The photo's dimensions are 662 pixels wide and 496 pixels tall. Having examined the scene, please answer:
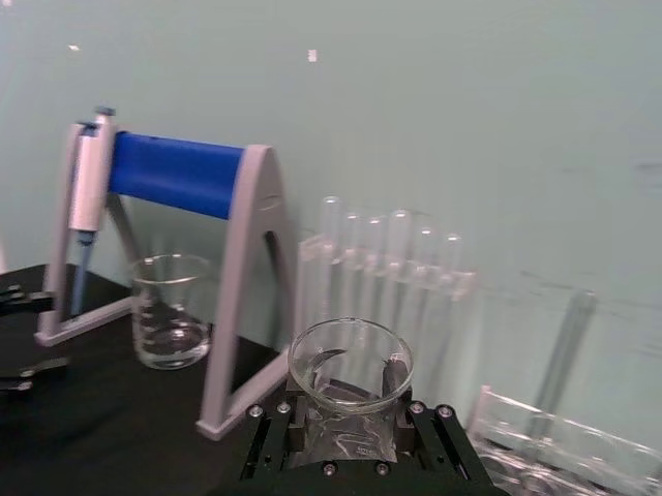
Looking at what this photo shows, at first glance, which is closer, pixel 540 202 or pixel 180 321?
pixel 540 202

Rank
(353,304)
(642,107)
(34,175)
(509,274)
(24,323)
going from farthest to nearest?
(34,175)
(24,323)
(353,304)
(509,274)
(642,107)

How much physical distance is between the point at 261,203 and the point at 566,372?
0.31 m

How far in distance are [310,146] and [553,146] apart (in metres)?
0.23

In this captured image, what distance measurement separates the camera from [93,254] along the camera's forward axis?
71.2cm

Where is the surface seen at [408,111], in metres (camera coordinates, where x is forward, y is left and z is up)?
(0.373, -0.073, 0.126)

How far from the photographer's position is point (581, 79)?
30.0 cm

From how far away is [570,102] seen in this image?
30.7cm

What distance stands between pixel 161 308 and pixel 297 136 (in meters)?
0.24

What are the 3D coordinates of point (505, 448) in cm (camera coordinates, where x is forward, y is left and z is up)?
(37.9, -16.6, -18.9)

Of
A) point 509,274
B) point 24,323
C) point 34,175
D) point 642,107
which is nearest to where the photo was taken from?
point 642,107

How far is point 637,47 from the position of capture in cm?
28.0

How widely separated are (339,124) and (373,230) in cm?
12.4

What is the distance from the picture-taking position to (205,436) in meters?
0.39

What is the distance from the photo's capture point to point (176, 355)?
0.48 metres

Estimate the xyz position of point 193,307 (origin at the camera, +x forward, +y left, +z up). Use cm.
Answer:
(48.2, 16.0, -7.0)

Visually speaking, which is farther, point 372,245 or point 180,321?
point 180,321

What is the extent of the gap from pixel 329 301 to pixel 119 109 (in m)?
0.43

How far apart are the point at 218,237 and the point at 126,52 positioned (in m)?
0.28

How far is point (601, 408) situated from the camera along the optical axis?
1.150 feet

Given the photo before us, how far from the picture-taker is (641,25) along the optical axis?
27.6 centimetres

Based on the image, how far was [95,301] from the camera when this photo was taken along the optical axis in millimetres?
630

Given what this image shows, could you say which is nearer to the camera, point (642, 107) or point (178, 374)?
point (642, 107)
